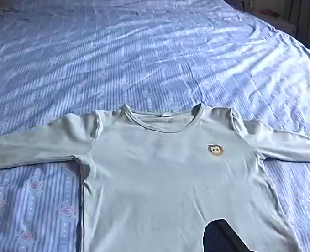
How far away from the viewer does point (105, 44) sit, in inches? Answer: It's 34.5 inches away.
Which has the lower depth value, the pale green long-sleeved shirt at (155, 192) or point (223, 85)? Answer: the pale green long-sleeved shirt at (155, 192)
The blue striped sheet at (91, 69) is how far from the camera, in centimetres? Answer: About 72.1 centimetres.
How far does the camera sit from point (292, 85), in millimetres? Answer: Its depth is about 797 millimetres.
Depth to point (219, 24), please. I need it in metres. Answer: The camera is 1.347 metres from point (219, 24).
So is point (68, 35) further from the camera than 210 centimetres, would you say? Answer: no
